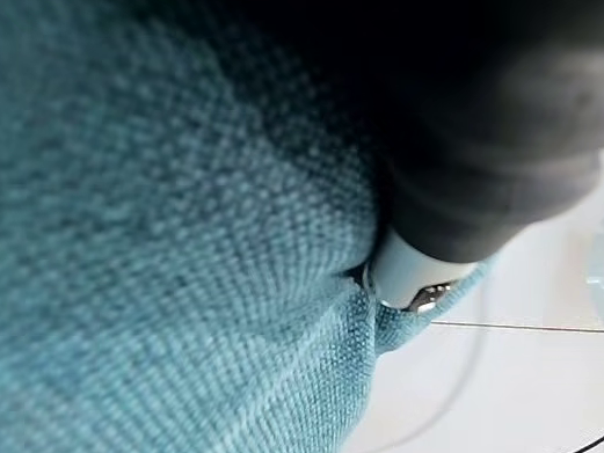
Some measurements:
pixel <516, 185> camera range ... 6.7 cm.
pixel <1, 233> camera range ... 5.3 cm.
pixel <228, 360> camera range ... 7.8 cm.
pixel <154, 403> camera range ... 7.1 cm.
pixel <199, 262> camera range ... 6.6 cm.
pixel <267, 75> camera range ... 6.1 cm.
